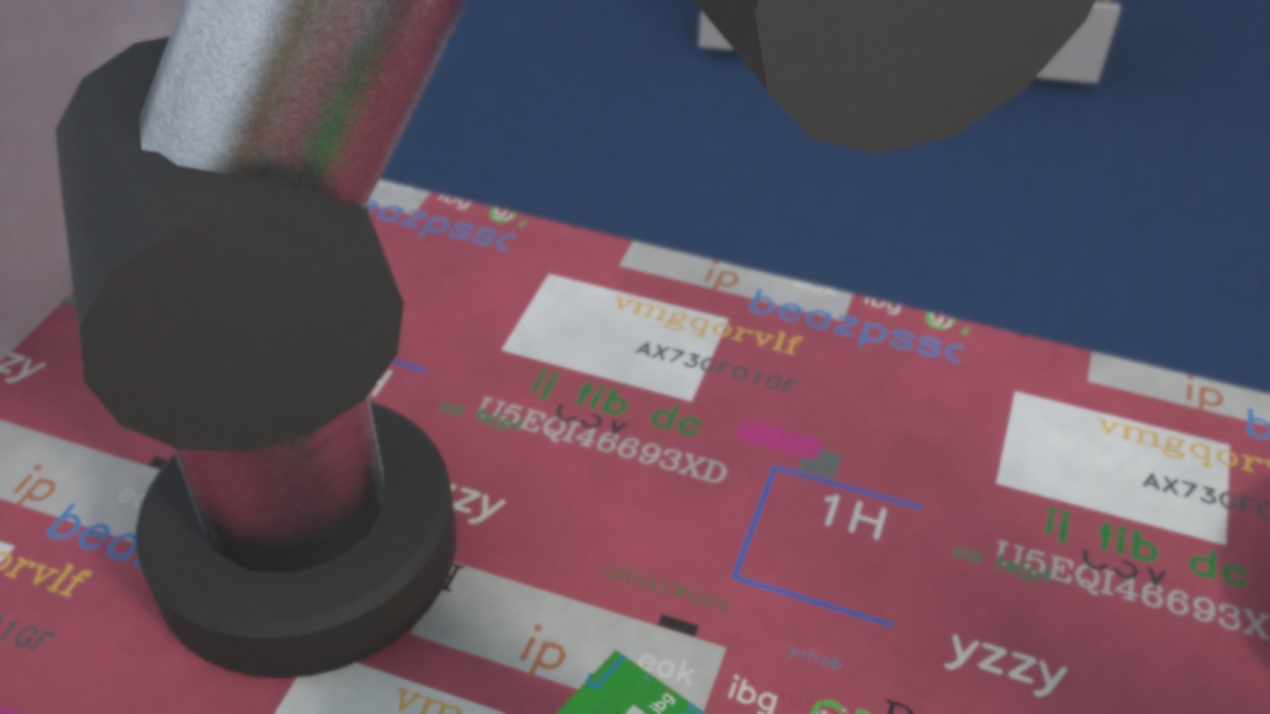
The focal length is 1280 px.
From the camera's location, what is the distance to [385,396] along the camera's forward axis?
22.89 inches

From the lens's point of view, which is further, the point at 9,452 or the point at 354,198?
the point at 9,452

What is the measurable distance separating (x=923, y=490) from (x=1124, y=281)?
45.57 inches

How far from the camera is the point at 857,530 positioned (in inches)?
20.91

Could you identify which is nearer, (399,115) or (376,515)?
(399,115)

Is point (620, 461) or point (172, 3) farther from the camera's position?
point (172, 3)

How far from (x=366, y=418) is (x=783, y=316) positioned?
24.0cm

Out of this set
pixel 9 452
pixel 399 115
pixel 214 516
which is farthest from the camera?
pixel 9 452

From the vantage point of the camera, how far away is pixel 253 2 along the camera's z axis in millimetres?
331

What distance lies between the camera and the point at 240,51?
33.8 cm

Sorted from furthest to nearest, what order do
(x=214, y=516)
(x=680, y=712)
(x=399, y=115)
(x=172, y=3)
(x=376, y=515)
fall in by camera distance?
(x=172, y=3) > (x=376, y=515) > (x=214, y=516) > (x=680, y=712) > (x=399, y=115)

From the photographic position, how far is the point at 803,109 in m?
0.286

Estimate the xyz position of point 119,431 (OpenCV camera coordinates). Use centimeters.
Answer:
(-22.7, 3.3, 56.4)

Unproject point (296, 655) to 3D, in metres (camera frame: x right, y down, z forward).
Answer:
(-0.123, 0.108, 0.464)

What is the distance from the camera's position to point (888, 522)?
534 millimetres

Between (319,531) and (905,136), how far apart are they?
0.263 m

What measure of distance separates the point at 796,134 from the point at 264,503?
1451 mm

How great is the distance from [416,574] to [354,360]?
0.116 metres

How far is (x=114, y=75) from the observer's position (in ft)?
1.296

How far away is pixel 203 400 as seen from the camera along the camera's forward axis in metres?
0.379

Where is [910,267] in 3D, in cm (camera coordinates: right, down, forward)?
(34.4, -11.2, 160.0)

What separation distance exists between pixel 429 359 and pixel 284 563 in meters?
0.156

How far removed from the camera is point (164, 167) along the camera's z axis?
0.356m
